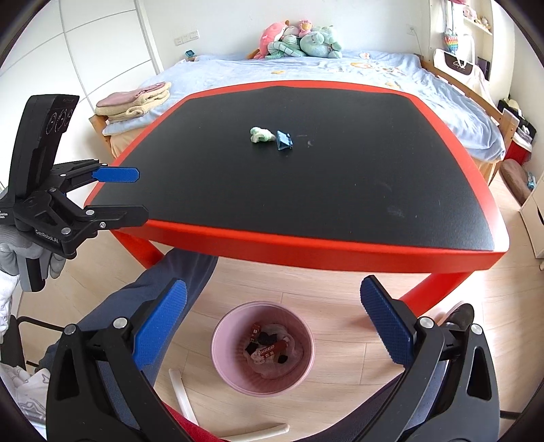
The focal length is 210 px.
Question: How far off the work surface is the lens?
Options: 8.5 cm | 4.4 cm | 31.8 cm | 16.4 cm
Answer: 16.4 cm

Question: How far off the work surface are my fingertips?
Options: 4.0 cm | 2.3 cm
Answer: 4.0 cm

